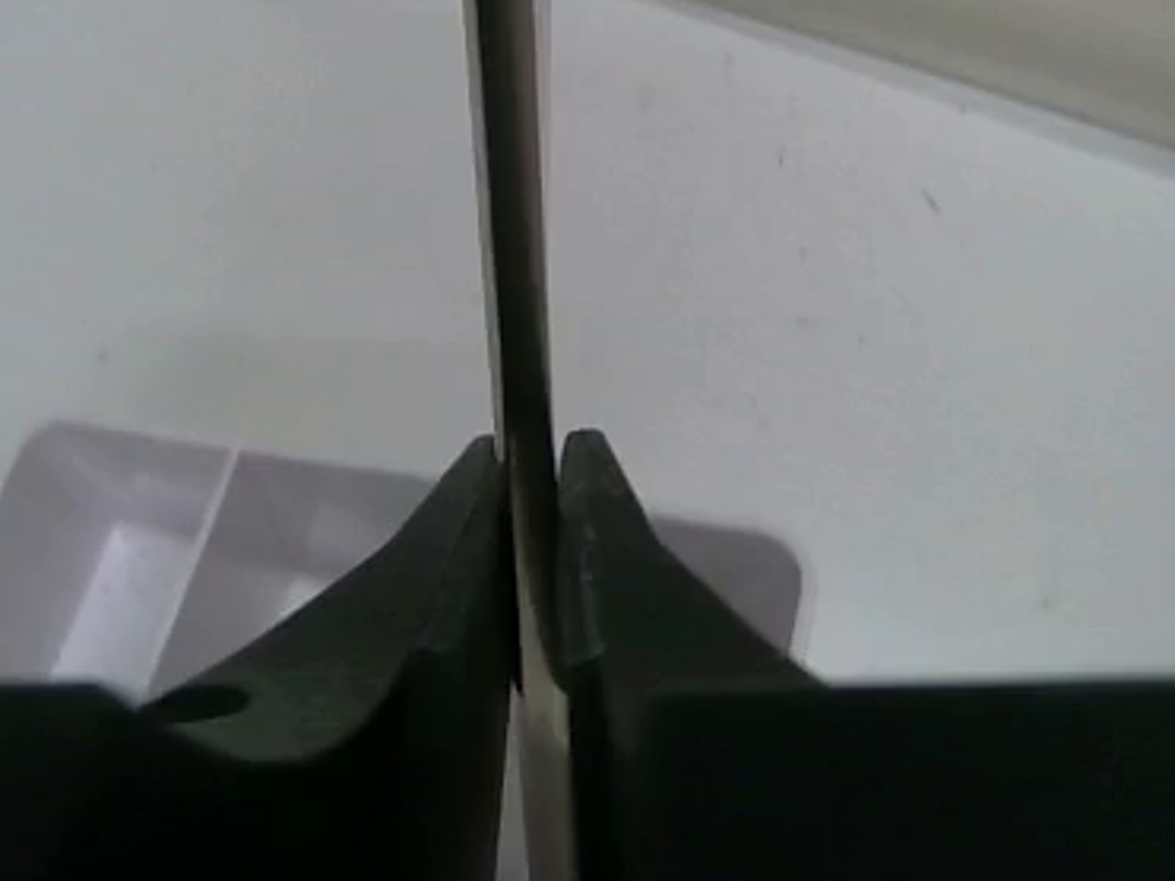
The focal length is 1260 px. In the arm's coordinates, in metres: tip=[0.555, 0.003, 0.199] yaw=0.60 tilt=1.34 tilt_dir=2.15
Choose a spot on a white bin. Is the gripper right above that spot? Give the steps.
White bin: at (121, 546)
Where the gripper would land: (493, 699)
Offset right in the picture: about -0.091 m
Offset up in the picture: about 0.033 m
Picture right, in the arm's axes = (cos(yaw), sin(yaw)) = (cos(0.60), sin(0.60)) = (0.825, 0.565)
Picture up, in the arm's axes = (-sin(yaw), cos(yaw)) = (-0.565, 0.825)
Move = offset right * picture right + offset up * picture up = -0.091 * (0.825, 0.565) + 0.033 * (-0.565, 0.825) = (-0.094, -0.024) m
Goal = tip + move = (0.555, 0.003) + (-0.094, -0.024) = (0.461, -0.021) m
Distance to move = sqrt((-0.094)^2 + (-0.024)^2) = 0.097 m
Lined up (within 0.02 m)? 0.097 >= 0.02, so no
